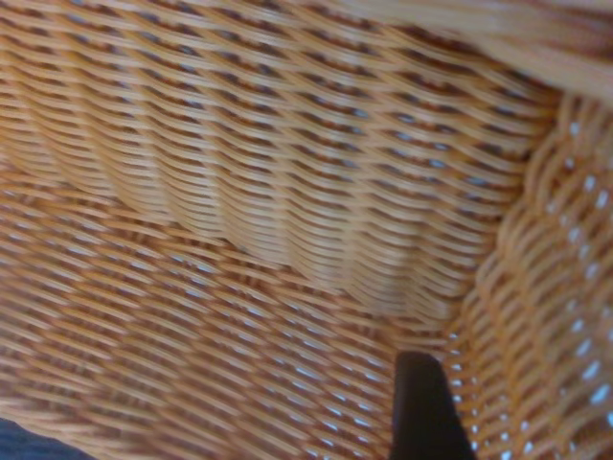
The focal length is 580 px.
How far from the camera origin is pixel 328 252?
18.8cm

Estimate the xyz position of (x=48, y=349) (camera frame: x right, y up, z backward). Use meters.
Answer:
(-0.085, -0.038, -0.198)

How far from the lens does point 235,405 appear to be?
191 mm

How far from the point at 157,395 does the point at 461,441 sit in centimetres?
12.7

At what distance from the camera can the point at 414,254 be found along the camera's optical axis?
0.175 m

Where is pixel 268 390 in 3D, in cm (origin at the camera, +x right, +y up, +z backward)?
(-1.1, -5.2, -19.4)

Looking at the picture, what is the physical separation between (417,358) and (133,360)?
113 millimetres

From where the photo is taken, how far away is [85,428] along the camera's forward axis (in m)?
0.187

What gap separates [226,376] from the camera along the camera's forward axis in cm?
19.5

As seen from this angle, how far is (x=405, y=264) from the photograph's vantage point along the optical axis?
7.02 inches

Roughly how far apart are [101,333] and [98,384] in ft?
0.056

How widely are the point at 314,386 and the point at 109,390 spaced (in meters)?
0.067

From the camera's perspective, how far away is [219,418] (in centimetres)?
18.9

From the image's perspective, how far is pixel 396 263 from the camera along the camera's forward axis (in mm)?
179
